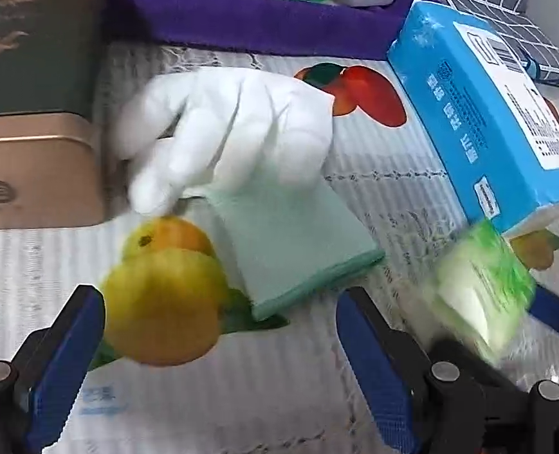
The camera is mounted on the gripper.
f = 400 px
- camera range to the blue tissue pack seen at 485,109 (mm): 196
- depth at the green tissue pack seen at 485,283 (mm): 162
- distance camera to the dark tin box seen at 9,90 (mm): 101
